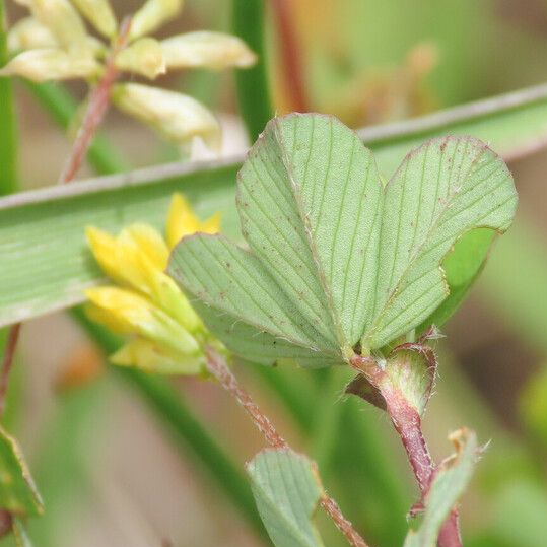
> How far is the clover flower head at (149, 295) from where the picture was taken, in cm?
5.8 centimeters
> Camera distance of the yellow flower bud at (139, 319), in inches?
2.2 inches
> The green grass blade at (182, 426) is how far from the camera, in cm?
7.6 centimeters
